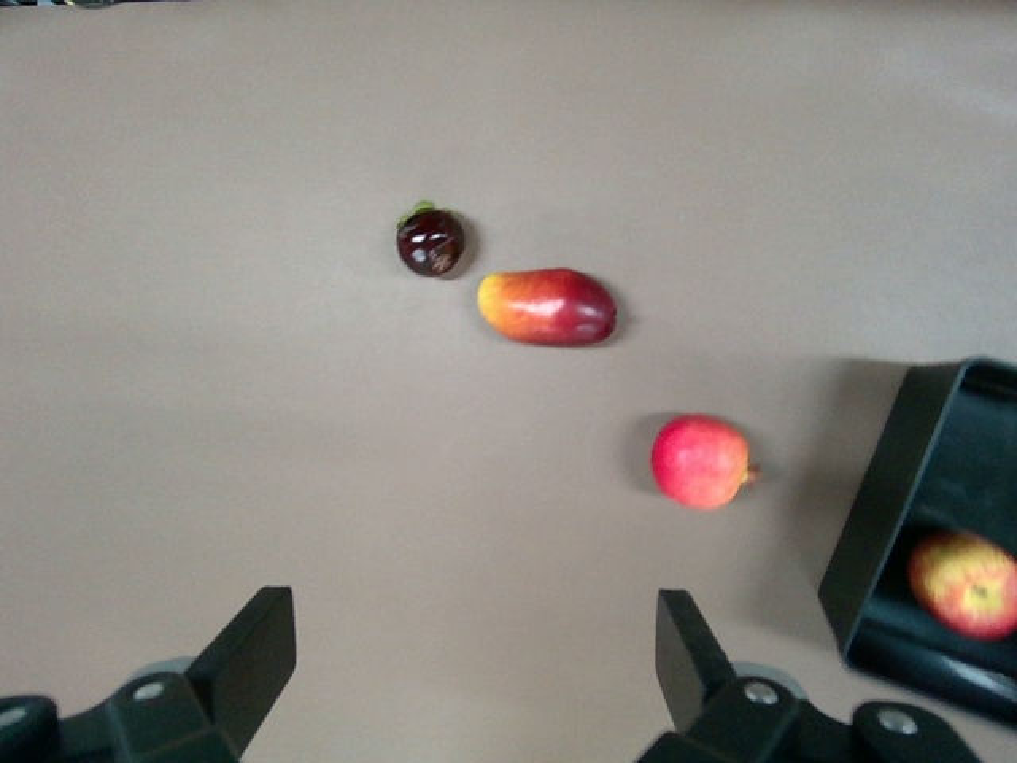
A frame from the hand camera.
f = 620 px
In terms of actual size, which is smaller: the small dark purple fruit at 428,242 or the pinkish-red round fruit at 699,461? -> the small dark purple fruit
With the small dark purple fruit at 428,242 as the goal, is the required motion of the apple to the left or to the right in the image? -> left
Hey, the place where the small dark purple fruit at 428,242 is: how would the pinkish-red round fruit at 699,461 have to move to get there, in the camera's left/right, up/down and forward/back? -> left: 220 millimeters / up: 184 millimeters / forward: 53 millimeters
Is the oblong red mango-like fruit at 547,309 too wide for fingers limited to a 30 millimeters opening? -> yes
From the camera's view, compared with the oblong red mango-like fruit at 547,309, is the apple right or left? -> right
Moving the oblong red mango-like fruit at 547,309 toward the pinkish-red round fruit at 699,461: up or down, as seen in the picture? -> down
Looking at the frame, which way is the pinkish-red round fruit at 699,461 from the apple, up or down? -> up
